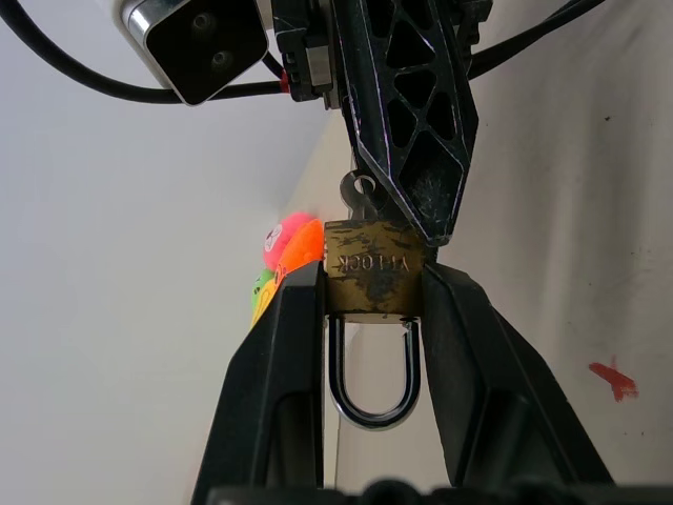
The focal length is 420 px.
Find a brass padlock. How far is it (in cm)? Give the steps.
Pixel: (374, 260)
Endpoints: (326, 271), (421, 271)
Span in pixels = 421 − 326 = 95 px
True span ≈ 2.2 cm
Distance = focal length × true span ÷ span in pixels = 420 × 2.2 ÷ 95 = 9.7 cm
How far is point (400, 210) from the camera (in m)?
0.096
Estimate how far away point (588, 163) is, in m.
0.162
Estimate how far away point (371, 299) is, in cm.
9.3
